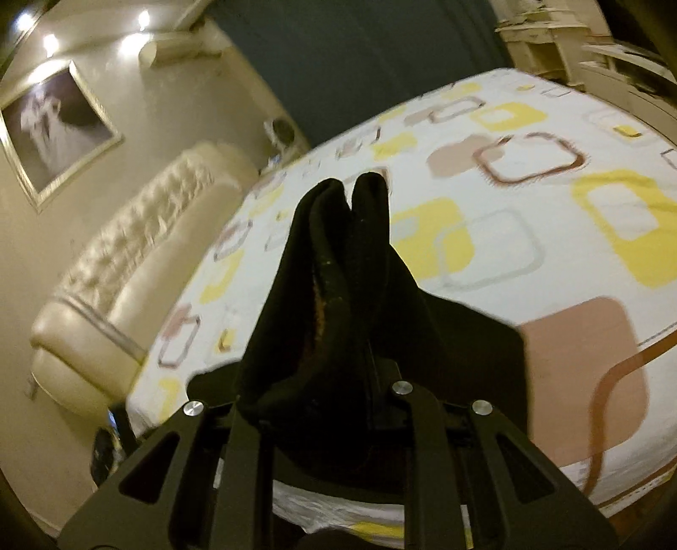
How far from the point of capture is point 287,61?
6.869 feet

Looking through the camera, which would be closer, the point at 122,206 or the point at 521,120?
the point at 521,120

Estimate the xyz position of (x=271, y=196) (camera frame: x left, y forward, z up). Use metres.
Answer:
(0.359, 1.300, 0.403)

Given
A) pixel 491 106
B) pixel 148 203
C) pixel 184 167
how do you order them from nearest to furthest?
pixel 491 106
pixel 148 203
pixel 184 167

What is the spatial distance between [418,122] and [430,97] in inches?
16.19

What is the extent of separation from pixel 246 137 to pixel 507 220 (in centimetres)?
260.0

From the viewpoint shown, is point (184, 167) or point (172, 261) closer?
point (172, 261)

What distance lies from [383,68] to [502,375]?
9.239 feet

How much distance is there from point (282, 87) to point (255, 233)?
236.0 cm

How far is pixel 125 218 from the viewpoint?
1018 mm

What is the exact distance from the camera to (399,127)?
3.141 feet

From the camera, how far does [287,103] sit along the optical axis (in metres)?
2.489

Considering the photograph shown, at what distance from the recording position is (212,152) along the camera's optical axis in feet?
5.113

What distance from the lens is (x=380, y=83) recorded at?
213.4cm

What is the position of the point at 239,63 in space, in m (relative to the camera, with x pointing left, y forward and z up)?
(1.187, 2.188, 2.494)

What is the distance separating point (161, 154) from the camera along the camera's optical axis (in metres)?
1.448

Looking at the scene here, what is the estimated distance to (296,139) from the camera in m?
2.617

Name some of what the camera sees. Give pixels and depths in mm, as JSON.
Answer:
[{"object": "headboard", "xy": [139, 254], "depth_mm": 1008}]
